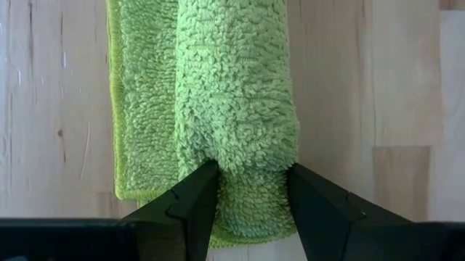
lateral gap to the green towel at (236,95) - Left: 9 millimetres.
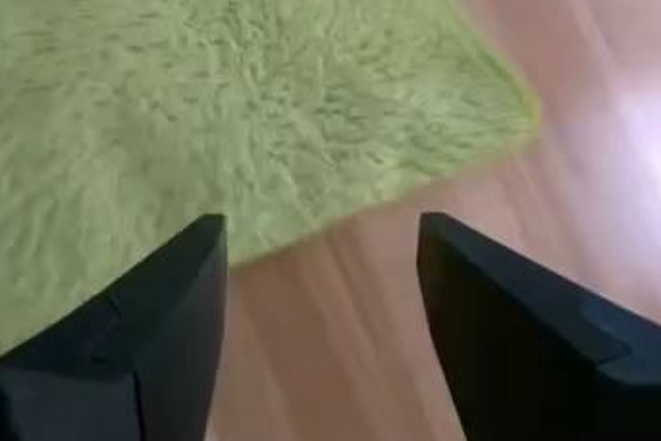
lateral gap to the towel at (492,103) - Right: 60 millimetres.
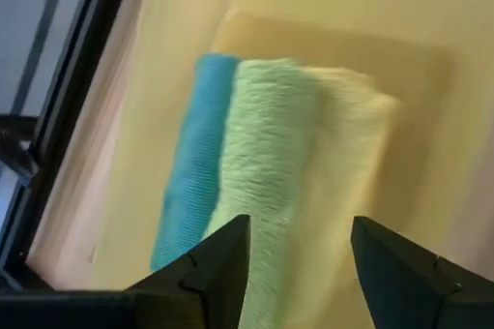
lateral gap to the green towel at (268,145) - Left: 16 millimetres.
